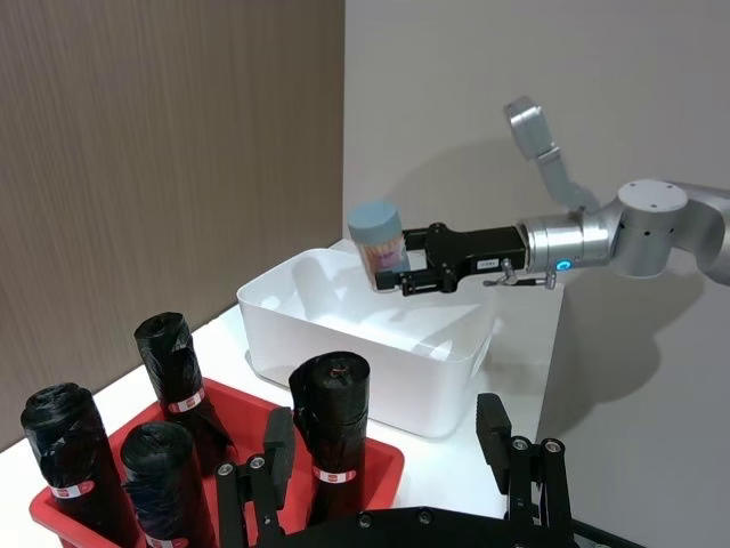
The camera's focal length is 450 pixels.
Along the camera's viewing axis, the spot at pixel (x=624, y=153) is 75.1 cm out.
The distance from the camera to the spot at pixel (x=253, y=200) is 74.1 cm.
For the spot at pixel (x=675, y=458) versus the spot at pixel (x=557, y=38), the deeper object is the spot at pixel (x=675, y=458).
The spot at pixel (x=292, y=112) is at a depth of 78.9 cm.
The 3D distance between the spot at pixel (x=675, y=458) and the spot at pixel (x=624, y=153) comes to 63.5 cm.
